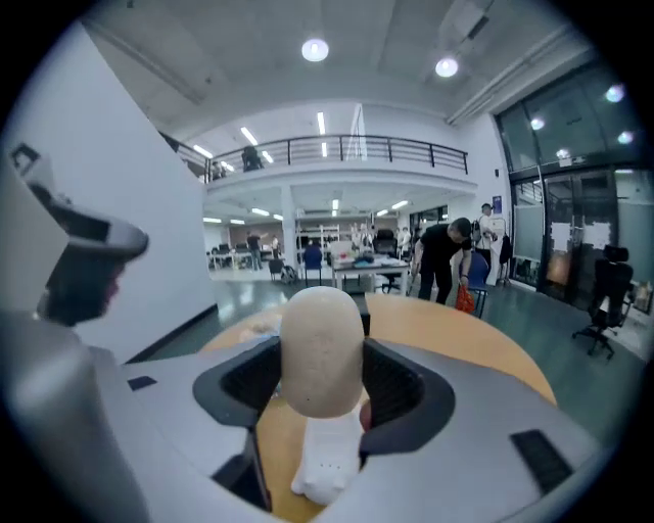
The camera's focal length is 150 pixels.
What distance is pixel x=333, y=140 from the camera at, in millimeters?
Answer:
roughly 3584mm
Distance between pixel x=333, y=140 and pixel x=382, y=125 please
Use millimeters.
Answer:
roughly 1413mm
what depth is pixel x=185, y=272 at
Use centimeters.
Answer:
roughly 160.4cm
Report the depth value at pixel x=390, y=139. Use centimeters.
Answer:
roughly 317.9cm
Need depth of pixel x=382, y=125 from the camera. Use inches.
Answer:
roughly 127.1in
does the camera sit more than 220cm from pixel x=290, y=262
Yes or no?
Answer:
yes
